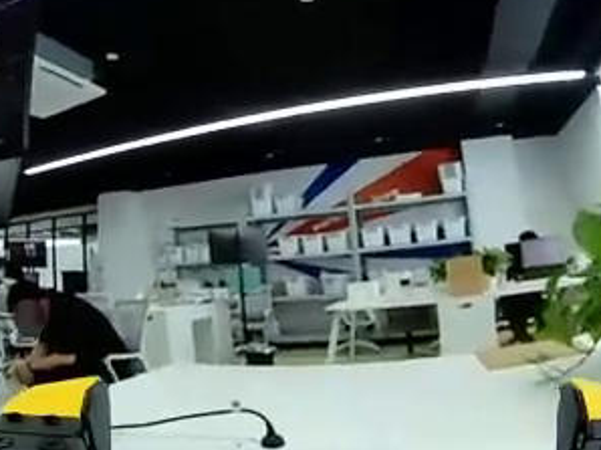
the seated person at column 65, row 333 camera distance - 82.9 in
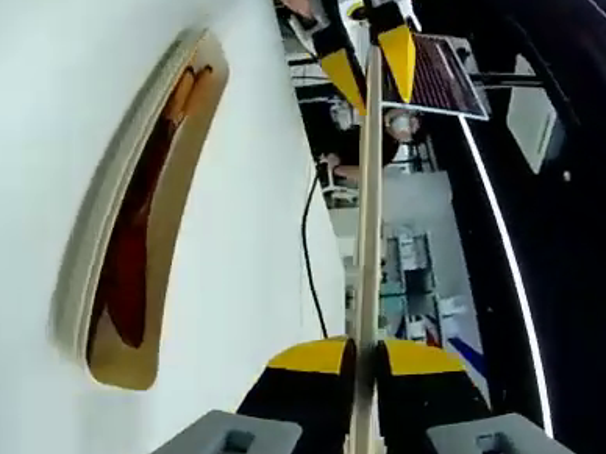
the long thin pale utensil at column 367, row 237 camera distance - 4.9 in
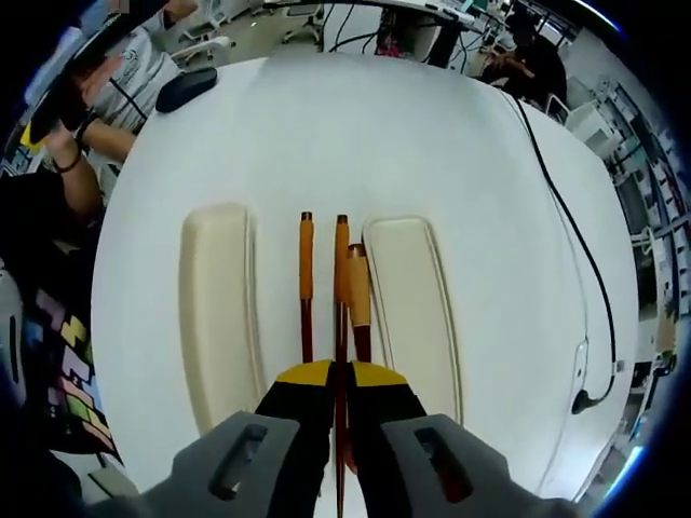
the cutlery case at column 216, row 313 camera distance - 5.5 in
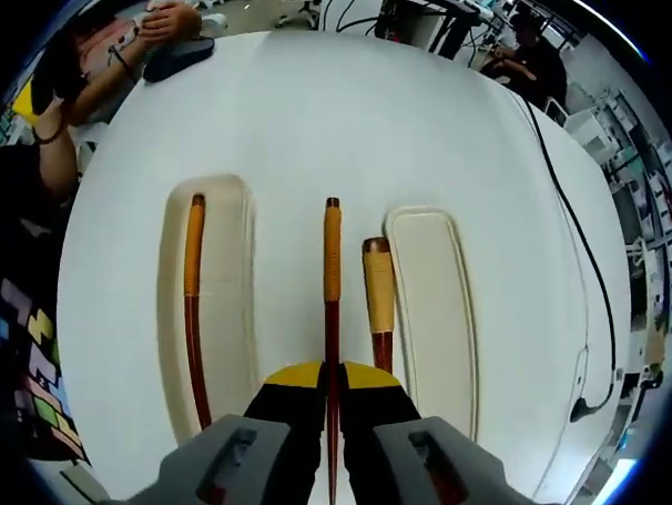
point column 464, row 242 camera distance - 5.8 in
